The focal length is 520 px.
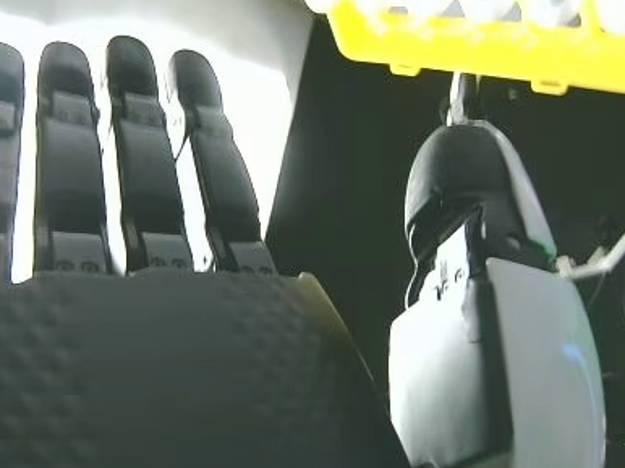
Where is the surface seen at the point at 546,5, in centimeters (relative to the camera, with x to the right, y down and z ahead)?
(14.1, -13.8, 32.3)

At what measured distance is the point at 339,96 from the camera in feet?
2.475

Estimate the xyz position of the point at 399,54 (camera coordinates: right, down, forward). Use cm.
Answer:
(8.2, -17.2, 50.7)

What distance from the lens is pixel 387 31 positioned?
503mm

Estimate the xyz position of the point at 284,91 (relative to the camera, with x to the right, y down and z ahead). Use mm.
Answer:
(-36, -179, 654)

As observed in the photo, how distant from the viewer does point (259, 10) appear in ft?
1.986

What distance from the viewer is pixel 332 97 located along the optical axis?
743mm

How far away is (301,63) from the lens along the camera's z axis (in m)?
0.675

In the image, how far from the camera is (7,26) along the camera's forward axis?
38.4 cm

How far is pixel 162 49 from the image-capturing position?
1.651 ft

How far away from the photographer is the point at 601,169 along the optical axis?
0.831m

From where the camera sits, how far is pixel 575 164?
0.841m
